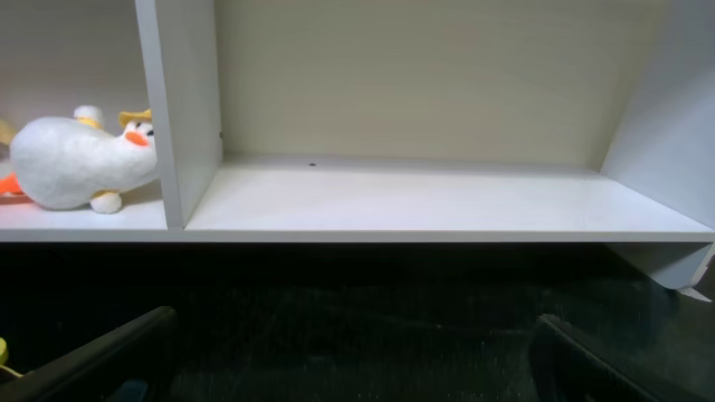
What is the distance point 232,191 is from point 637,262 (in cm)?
50.9

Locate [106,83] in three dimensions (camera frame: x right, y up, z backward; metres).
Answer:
(-0.264, 0.129, -0.386)

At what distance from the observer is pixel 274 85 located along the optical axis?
43.7cm

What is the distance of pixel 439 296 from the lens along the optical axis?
390mm

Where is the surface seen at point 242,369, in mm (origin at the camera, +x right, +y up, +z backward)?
(-89, -130, -288)

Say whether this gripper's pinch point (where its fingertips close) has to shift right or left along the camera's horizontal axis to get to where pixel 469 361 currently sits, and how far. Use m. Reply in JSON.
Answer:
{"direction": "right", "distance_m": 0.098}

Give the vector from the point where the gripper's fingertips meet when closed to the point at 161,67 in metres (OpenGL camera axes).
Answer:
(-0.132, 0.124, -0.148)

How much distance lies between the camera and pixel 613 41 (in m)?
0.451

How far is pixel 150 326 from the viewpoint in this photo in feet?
0.271

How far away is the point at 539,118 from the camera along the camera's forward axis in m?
0.489

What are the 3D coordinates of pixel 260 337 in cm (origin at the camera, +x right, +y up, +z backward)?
(-8.3, -11.7, -31.9)

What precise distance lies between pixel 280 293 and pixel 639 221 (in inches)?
15.03

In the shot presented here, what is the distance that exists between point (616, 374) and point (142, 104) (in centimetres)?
45.7

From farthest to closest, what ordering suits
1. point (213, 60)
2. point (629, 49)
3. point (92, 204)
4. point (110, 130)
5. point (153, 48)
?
point (629, 49) → point (213, 60) → point (110, 130) → point (92, 204) → point (153, 48)

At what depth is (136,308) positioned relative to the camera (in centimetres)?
33.7

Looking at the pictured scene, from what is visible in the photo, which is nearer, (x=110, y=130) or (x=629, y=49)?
(x=110, y=130)

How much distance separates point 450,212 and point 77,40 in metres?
0.413

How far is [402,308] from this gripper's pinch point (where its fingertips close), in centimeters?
28.3

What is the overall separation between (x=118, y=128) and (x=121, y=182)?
0.083 meters

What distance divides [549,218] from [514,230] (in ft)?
0.187

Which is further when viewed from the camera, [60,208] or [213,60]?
[213,60]

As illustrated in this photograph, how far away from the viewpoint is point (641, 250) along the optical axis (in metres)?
0.465

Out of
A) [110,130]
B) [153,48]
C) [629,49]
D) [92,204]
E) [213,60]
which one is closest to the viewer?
[153,48]

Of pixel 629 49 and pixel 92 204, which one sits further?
pixel 629 49

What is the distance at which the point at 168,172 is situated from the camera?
0.913 feet

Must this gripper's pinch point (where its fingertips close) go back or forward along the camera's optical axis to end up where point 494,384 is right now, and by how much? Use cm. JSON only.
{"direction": "forward", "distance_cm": 19.4}

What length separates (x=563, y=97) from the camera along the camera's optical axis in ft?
1.569
